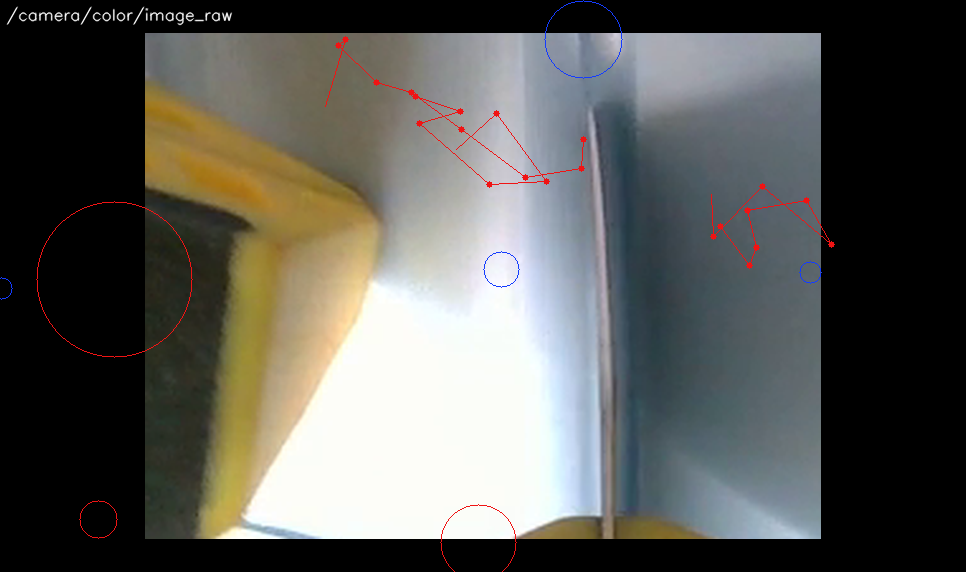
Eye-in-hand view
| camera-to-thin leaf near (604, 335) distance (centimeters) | 12 |
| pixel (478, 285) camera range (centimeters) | 13 |
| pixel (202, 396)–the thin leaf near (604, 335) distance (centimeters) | 5 |
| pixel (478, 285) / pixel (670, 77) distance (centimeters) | 4 |
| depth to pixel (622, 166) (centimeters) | 11 |
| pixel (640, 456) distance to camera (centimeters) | 13 |
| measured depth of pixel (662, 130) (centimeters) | 11 |
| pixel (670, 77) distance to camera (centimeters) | 11 |
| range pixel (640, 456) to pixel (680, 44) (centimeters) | 6 |
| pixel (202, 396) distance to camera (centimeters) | 10 |
